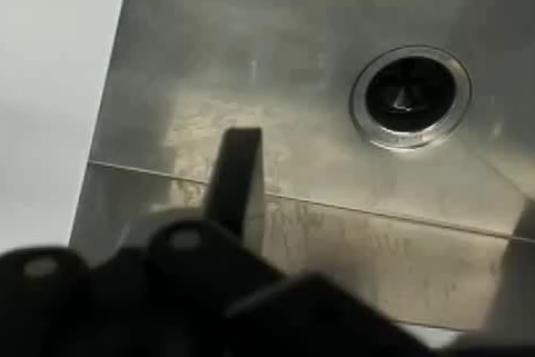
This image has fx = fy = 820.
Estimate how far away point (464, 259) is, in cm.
85.7
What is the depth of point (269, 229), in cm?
81.6
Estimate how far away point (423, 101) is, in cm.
78.8
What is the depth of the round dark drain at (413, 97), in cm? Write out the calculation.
Actual span ≈ 11.4 cm
Endpoints: (352, 97), (468, 97)
Span in pixels = 468 − 352 = 116 px
Depth = focal length × actual span ÷ span in pixels = 820 × 11.4 ÷ 116 = 80.6 cm
